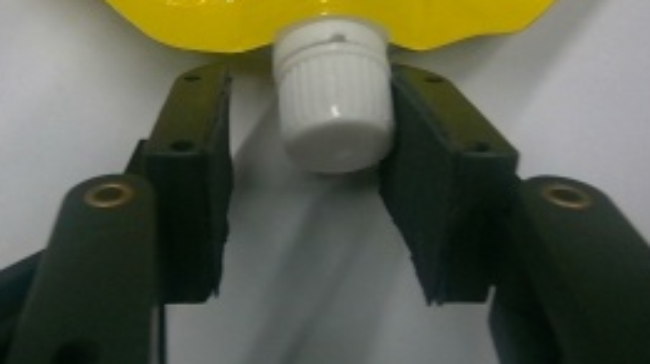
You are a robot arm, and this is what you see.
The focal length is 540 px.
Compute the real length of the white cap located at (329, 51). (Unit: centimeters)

2.6 centimetres

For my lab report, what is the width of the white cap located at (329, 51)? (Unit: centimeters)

1.8 centimetres

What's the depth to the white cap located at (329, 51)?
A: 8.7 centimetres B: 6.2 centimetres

A

